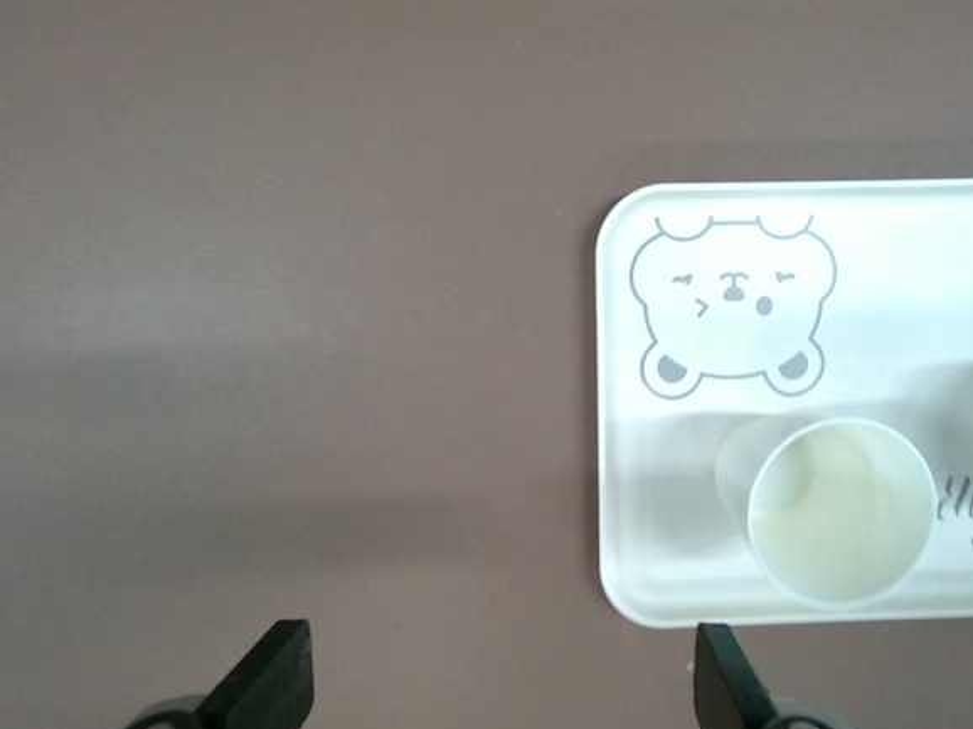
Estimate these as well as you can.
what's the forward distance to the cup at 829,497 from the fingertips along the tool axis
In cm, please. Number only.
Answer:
17.7
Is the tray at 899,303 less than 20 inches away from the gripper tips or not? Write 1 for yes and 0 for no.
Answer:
1
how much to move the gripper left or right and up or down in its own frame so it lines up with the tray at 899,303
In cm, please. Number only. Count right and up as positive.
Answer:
(+19.0, +10.2)
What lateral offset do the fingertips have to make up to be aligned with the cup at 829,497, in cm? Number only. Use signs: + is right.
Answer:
+15.9
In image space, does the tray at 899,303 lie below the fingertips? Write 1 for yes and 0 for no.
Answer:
0
